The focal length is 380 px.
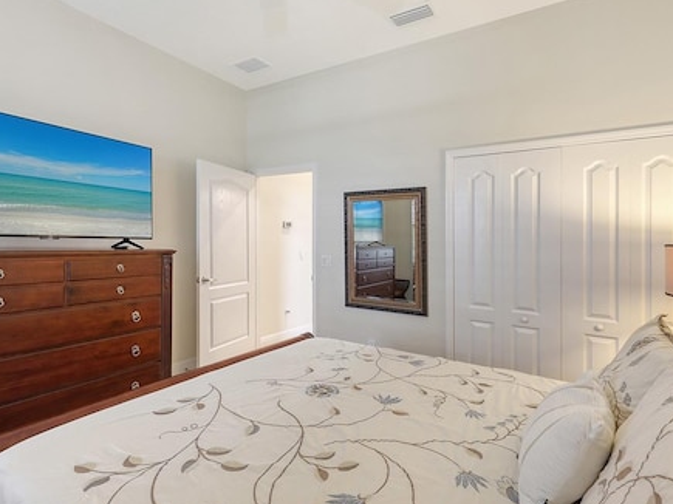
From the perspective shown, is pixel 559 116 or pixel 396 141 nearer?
pixel 559 116

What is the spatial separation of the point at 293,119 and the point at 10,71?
7.18 feet

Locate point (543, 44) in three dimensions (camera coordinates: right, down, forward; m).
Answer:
(1.50, -1.50, 2.71)

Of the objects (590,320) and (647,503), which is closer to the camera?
(647,503)

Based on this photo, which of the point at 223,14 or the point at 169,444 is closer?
the point at 169,444

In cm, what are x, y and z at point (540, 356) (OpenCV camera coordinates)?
(150, 77, 270)

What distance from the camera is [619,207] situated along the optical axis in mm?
2450

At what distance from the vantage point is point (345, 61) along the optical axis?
356 cm

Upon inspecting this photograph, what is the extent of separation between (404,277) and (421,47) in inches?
77.6

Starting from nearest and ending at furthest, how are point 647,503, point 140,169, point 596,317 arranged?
point 647,503, point 596,317, point 140,169

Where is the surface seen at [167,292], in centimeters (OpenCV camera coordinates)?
(-126, 31, 287)

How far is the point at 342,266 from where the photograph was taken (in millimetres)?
3671

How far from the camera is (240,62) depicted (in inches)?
142

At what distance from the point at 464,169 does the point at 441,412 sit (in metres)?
2.17

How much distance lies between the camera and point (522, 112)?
2.78m

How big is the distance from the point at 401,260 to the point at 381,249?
0.23 m

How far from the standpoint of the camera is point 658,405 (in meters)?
0.78

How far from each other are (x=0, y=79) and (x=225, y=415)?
277 cm

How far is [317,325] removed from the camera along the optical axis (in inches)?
150

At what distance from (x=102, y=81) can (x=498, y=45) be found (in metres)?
3.12

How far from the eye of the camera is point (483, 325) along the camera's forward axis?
293 centimetres

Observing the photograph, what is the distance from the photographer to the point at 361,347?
222 centimetres

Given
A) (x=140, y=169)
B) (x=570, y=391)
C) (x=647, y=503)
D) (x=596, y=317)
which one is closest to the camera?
(x=647, y=503)
